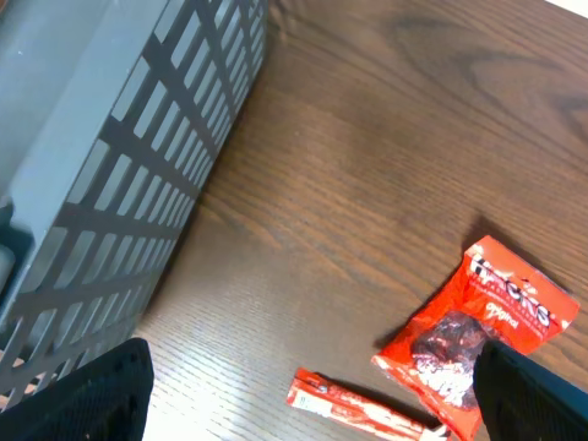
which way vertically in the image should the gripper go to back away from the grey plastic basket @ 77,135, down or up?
Down.
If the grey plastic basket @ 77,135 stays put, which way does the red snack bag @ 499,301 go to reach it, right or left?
Left.
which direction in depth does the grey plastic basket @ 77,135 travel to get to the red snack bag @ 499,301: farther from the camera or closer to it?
Farther.
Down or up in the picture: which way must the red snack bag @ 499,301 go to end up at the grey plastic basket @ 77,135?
Up.
